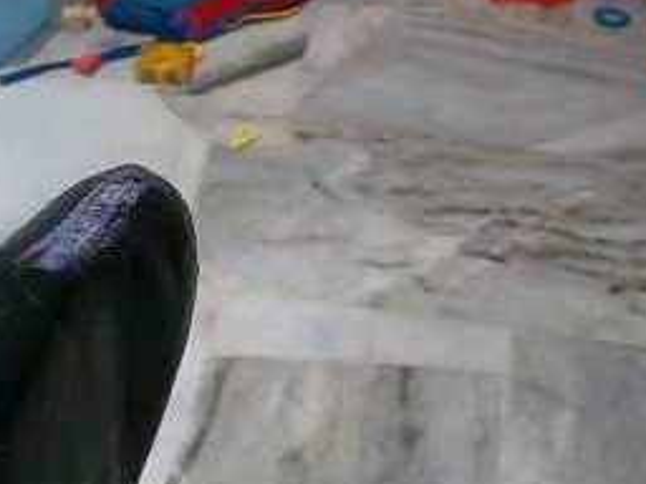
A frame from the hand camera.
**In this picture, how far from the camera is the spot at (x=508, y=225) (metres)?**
The depth is 1.181 metres.

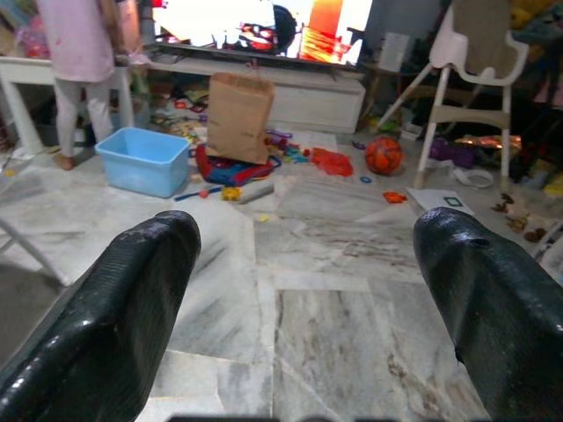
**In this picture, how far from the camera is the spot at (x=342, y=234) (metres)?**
The depth is 1.340 metres.

